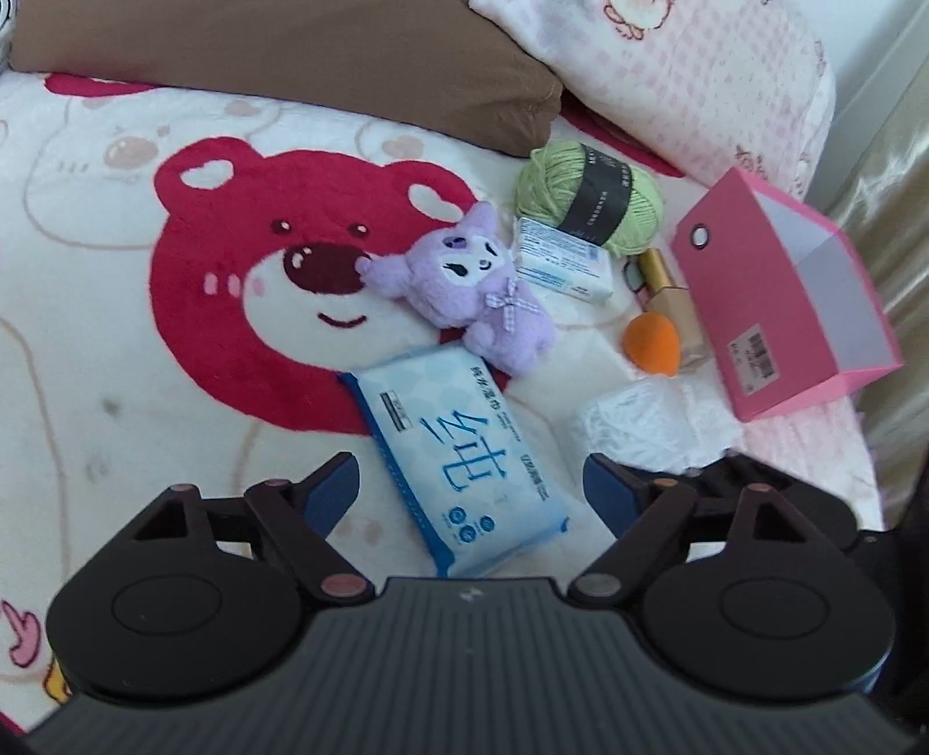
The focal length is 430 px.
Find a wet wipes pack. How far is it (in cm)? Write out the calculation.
Location: (472, 486)
Endpoints: (411, 355), (509, 557)
Size in the image = √((509 - 411)² + (557 - 355)²) = 225 px
Actual size ≈ 11.5 cm
Depth = focal length × actual size / size in the image = 430 × 11.5 / 225 = 22.0 cm
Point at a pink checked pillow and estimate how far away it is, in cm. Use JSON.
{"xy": [720, 85], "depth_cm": 38.4}
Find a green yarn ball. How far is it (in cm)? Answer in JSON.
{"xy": [546, 187], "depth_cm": 29.5}
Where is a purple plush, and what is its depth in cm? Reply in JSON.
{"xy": [456, 276], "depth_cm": 23.7}
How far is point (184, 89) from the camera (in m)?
0.262
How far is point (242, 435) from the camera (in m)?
0.189
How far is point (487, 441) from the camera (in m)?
0.220
